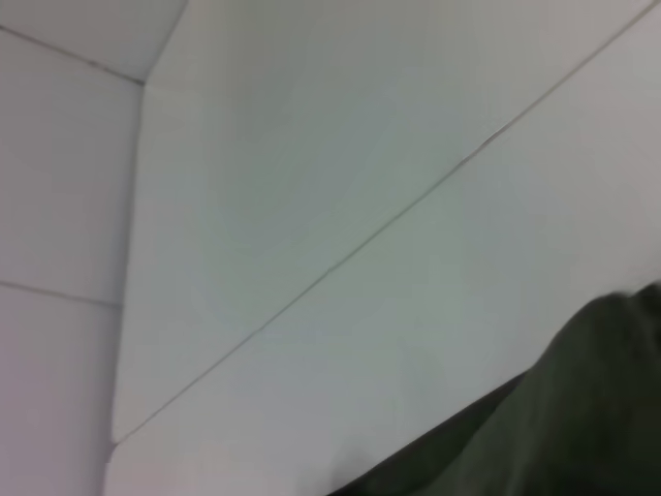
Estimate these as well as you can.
Is the separation between the spot at pixel 567,162 and the camera under 0.14 m? Write 1 for yes and 0 for no.
Answer:
0
Need depth of the spot at pixel 405,128 from the camera. Reply in plain English.
Answer:
Maybe 0.401 m.
What depth would a depth sensor at the camera report for the spot at pixel 208,392? Reply in plain English.
Answer:
Looks like 0.548 m.
What's the distance from my viewpoint to the spot at pixel 21,126? Reply in plain English.
Answer:
That's 0.879 m.
Quick one: depth of the spot at pixel 628,181? Reply in plain English.
Answer:
Roughly 0.260 m.
how far apart the spot at pixel 405,128 and the spot at pixel 384,219
Reply in plain English.
Answer:
Somewhere around 0.060 m.
